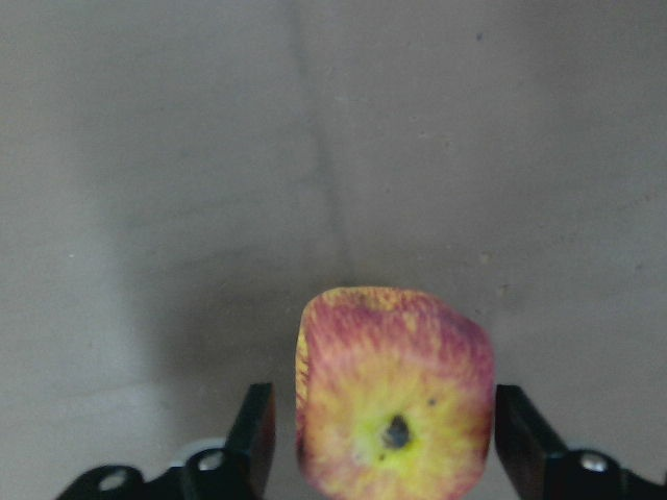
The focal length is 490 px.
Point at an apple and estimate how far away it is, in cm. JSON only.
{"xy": [394, 369], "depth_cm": 13.0}
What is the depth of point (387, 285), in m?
0.187
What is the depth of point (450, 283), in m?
0.186
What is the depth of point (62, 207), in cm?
18.8
